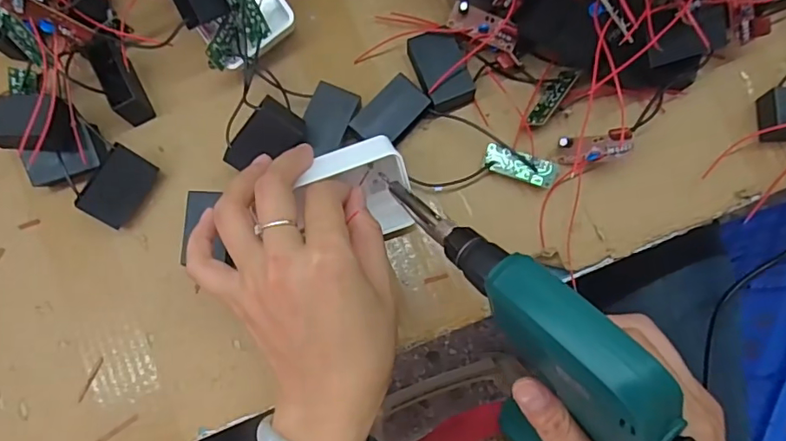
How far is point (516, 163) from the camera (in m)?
0.322
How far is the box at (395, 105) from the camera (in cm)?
33.5
